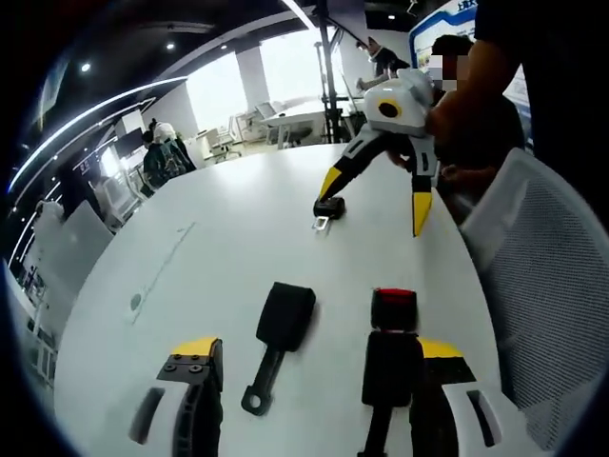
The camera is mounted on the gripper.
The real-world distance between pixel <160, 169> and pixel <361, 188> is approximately 264.2 cm.
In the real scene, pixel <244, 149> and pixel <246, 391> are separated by 412.4 cm, point to point.
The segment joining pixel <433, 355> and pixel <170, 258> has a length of 43.8 cm.
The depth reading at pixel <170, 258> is 33.7 cm.
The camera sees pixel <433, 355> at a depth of 7.5 cm.
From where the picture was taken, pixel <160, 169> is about 189.3 cm away.
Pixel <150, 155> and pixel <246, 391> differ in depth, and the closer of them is pixel <246, 391>.
